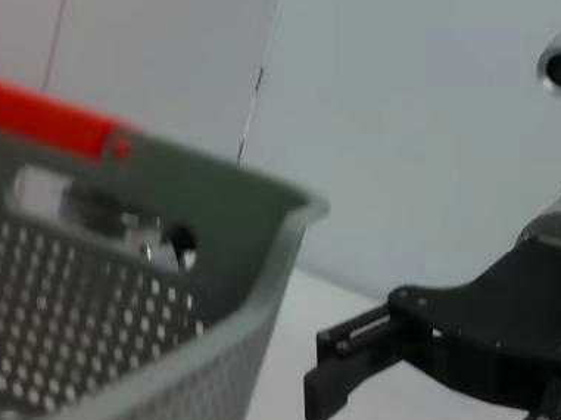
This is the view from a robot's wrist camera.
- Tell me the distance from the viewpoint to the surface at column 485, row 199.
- 89.6 cm
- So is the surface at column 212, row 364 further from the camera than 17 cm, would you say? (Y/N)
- Y
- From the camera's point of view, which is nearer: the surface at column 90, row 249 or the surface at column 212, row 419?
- the surface at column 212, row 419
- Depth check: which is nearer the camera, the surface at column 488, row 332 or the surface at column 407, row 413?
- the surface at column 488, row 332
